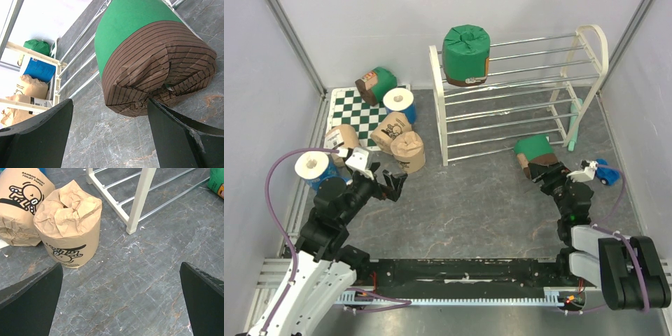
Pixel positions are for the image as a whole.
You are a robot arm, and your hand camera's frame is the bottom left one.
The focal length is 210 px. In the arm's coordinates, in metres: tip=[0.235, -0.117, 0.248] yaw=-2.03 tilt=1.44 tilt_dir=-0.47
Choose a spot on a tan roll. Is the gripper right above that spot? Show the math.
Tan roll: at (68, 229)
Going straight down, the gripper lands at: (108, 327)
Offset right in the image ~ -0.067 m
Offset up in the image ~ 0.113 m
Image right, in the arm's axes = (cos(yaw), sin(yaw)) = (cos(-2.03), sin(-2.03)) = (-0.443, -0.896)
Image up, in the arm's axes = (-sin(yaw), cos(yaw)) = (0.896, -0.443)
Move = offset right * image right + offset up * image up = -0.067 * (-0.443, -0.896) + 0.113 * (0.896, -0.443) = (0.131, 0.010) m
Goal = tip + move = (0.235, -0.117) + (0.131, 0.010) = (0.366, -0.107) m
Length of the move = sqrt(0.131**2 + 0.010**2) = 0.131 m
Lined up (within 0.02 m)? 0.131 >= 0.02, so no
